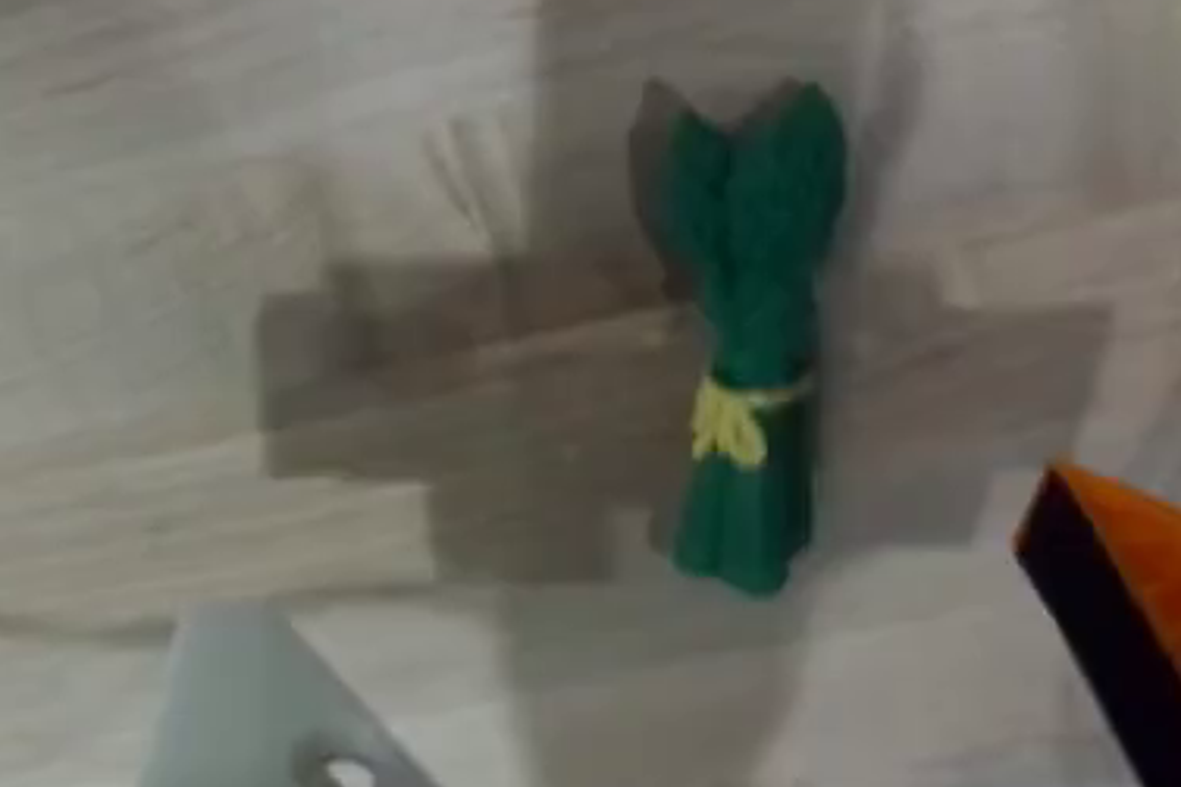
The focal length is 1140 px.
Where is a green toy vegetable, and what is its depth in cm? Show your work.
Pixel: (750, 324)
Opposite edges: (745, 117), (745, 591)
Apparent span = 591 - 117 = 474 px
Real span ≈ 9.5 cm
Depth = focal length × real span / apparent span = 1140 × 9.5 / 474 = 22.8 cm
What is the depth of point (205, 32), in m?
0.216
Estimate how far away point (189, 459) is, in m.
0.242
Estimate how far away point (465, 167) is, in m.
0.226
